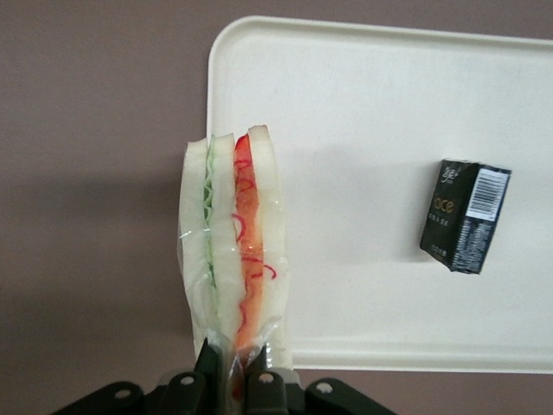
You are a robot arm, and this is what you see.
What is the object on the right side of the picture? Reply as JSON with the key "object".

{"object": "small black box with a white barcode label"}

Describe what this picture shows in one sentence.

A black gripper holds a plastic-wrapped sandwich at the left edge of a white tray, with a small black box lying on the tray, all on a brownish surface.

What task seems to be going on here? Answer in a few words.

Moving a wrapped sandwich with a gripper

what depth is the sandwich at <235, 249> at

Approximately 14.6 cm.

